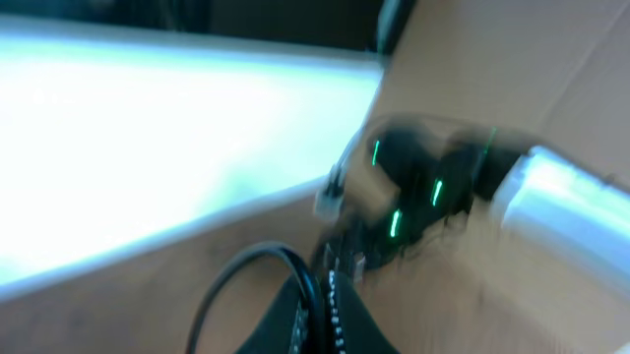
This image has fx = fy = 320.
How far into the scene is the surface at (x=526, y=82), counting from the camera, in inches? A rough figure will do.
around 28 in

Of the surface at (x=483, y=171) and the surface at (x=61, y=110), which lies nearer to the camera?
the surface at (x=483, y=171)

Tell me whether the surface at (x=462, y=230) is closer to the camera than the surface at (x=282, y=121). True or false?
false

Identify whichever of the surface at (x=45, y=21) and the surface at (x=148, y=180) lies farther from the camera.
the surface at (x=148, y=180)

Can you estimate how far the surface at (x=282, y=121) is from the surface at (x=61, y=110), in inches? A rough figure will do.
around 16 in

